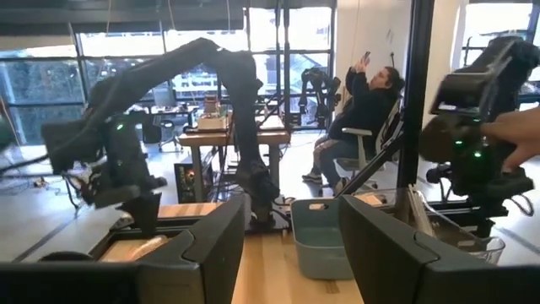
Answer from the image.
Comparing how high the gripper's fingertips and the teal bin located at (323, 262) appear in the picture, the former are higher.
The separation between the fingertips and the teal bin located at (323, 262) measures 43.0cm.
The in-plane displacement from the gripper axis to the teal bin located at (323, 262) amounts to 8.2cm to the right and 29.6cm down.
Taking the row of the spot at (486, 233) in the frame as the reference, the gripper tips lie above it.
